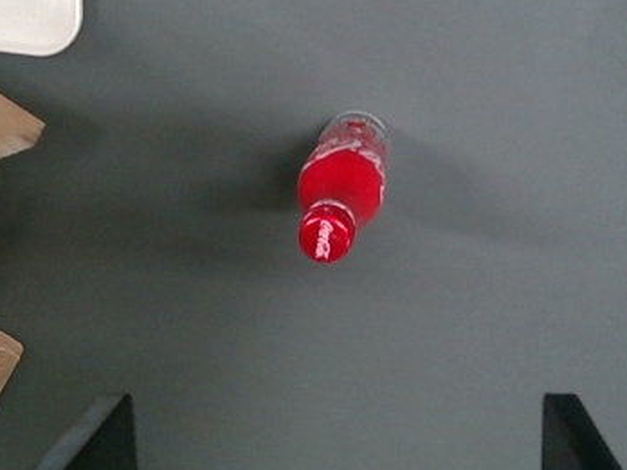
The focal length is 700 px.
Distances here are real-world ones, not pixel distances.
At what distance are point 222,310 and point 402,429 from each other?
189 mm

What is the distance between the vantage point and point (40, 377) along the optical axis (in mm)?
650

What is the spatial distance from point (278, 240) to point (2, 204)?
22.9 cm

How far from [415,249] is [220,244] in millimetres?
158

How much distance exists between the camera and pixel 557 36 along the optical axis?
47.7cm

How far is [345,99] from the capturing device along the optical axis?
51.6cm

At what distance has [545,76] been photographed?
489mm

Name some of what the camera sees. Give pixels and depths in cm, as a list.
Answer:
- bottle [339, 188]: 38.9 cm

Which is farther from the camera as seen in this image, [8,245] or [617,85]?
[8,245]

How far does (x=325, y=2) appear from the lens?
0.492 meters

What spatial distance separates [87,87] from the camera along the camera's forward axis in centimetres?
54.2

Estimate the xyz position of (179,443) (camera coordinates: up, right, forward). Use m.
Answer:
(-0.187, -0.119, 0.657)

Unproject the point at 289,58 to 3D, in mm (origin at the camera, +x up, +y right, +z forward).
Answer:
(132, -18, 511)

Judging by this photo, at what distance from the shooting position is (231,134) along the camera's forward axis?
21.22 inches

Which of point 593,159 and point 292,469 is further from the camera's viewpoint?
point 292,469

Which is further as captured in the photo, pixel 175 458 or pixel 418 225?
pixel 175 458

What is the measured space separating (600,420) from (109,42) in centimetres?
50.7

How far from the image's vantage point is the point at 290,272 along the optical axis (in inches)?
22.72
